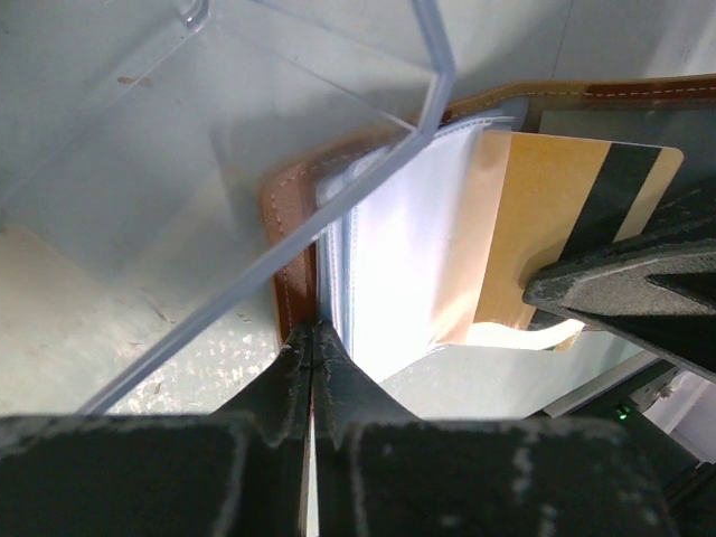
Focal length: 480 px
The spot at 543,175 — depth?
Answer: about 14.2 centimetres
Estimate how far from the lens the spot at 289,242 is.
Answer: about 12.2 centimetres
What's the distance to the spot at 346,79 from the camera position?
Answer: about 11.1 centimetres
7.1 centimetres — is the spot at 571,468 closer than that to the camera?
Answer: yes
please estimate depth for the spot at 486,64
Answer: about 13.2 centimetres
How far does the camera sit from the spot at 534,311?
Answer: about 17.6 centimetres
